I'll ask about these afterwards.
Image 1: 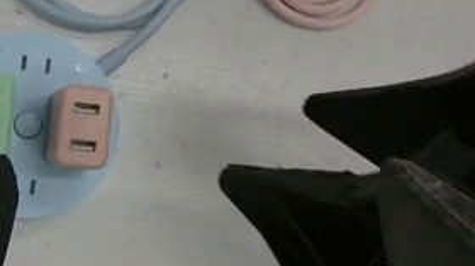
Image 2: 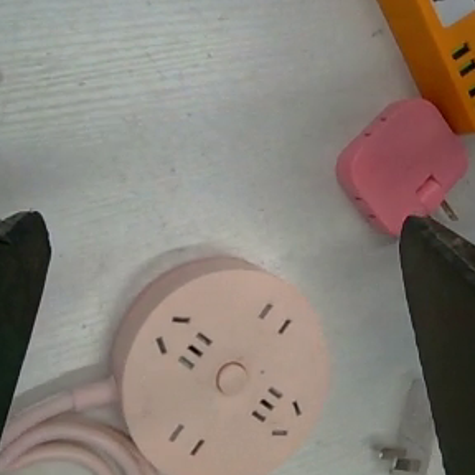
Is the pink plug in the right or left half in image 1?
left
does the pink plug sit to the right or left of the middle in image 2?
right
